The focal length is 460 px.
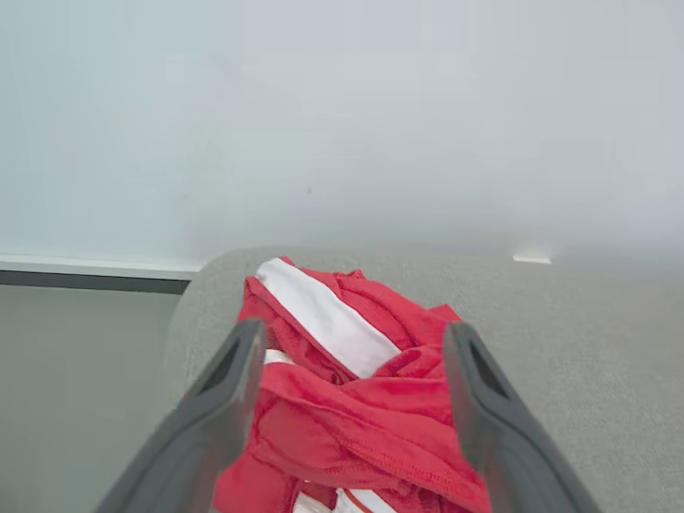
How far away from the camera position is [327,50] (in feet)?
1.79

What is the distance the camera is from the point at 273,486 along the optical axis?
29.0cm

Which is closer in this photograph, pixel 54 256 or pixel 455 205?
pixel 455 205

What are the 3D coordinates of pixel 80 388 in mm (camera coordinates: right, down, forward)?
(-424, 213, 715)

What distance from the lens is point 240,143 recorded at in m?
0.63

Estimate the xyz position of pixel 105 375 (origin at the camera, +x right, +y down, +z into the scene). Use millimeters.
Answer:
(-395, 198, 739)

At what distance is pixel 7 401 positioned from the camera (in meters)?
0.68

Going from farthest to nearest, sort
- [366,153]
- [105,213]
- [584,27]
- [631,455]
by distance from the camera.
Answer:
[105,213] → [366,153] → [584,27] → [631,455]

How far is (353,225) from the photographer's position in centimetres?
68.7

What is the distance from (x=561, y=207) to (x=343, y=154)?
337 mm

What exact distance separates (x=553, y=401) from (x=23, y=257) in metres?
0.85

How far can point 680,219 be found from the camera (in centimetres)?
68.3

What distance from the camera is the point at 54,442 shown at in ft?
2.12

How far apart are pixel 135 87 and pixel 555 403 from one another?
59.8 centimetres

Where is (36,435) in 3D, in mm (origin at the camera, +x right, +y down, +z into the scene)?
(-457, 266, 650)

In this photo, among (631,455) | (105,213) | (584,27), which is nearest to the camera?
(631,455)

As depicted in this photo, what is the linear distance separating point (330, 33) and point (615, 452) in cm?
51.2

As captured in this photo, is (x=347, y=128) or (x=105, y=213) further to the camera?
(x=105, y=213)

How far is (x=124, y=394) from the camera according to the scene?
0.72 meters

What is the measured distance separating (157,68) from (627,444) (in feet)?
2.11

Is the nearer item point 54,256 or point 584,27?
point 584,27

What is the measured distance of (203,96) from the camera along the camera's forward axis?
596mm

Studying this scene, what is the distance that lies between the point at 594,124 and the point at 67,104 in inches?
26.88
